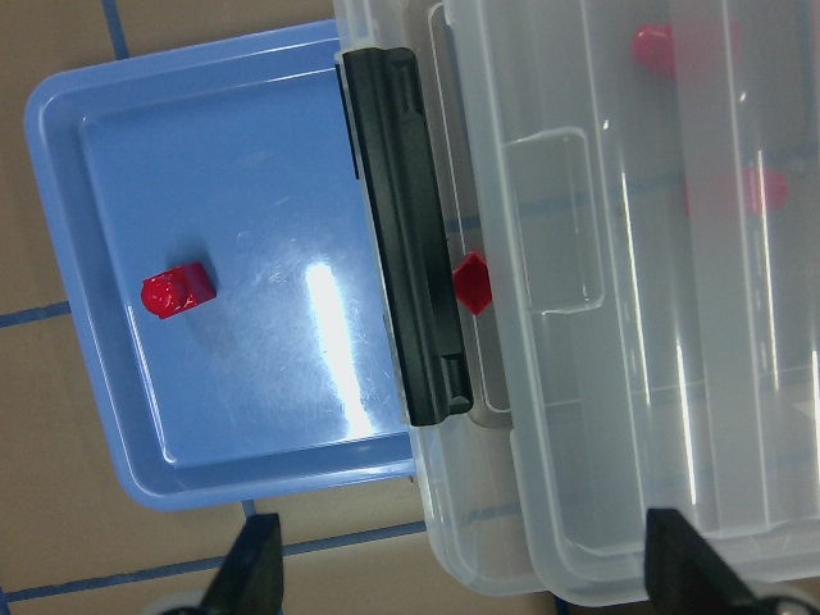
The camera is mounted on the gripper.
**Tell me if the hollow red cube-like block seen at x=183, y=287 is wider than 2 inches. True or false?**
False

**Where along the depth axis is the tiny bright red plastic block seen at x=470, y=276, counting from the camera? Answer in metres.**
Roughly 0.393 metres

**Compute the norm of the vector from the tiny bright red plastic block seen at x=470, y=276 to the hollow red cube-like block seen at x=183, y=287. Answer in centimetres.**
Roughly 20.4 centimetres

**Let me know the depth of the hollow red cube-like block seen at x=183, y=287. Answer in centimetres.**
Roughly 42.3 centimetres

